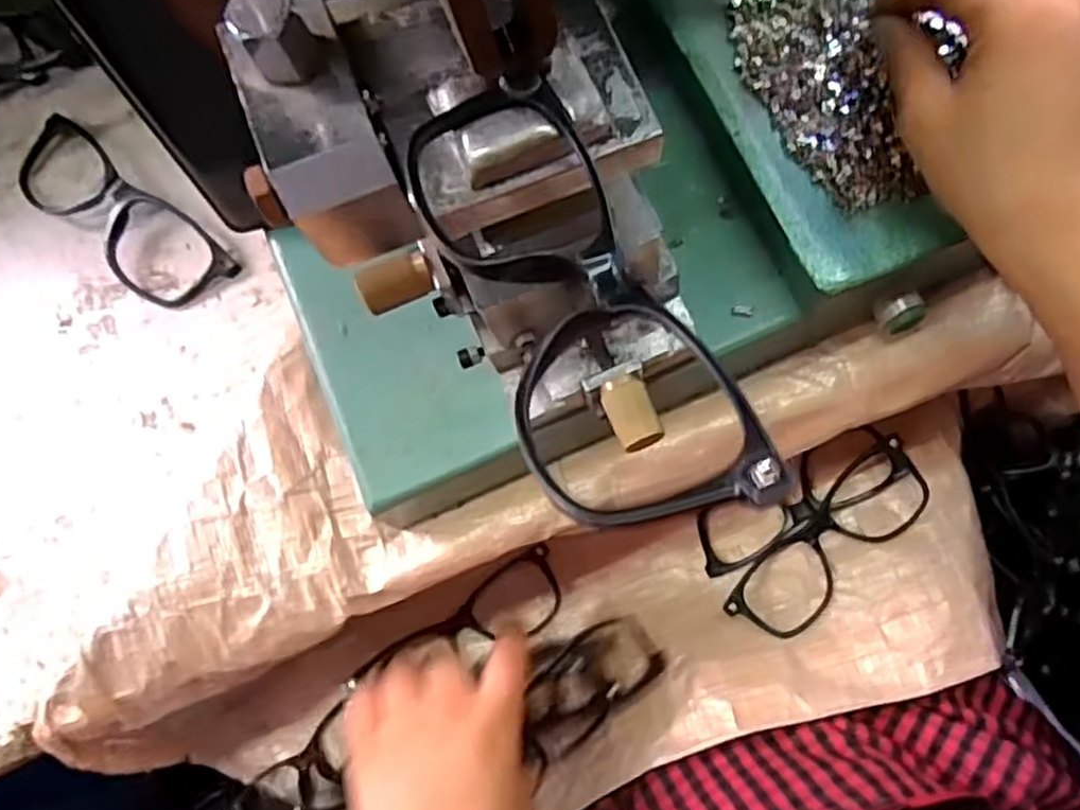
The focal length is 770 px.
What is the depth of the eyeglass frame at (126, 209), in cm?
42.2
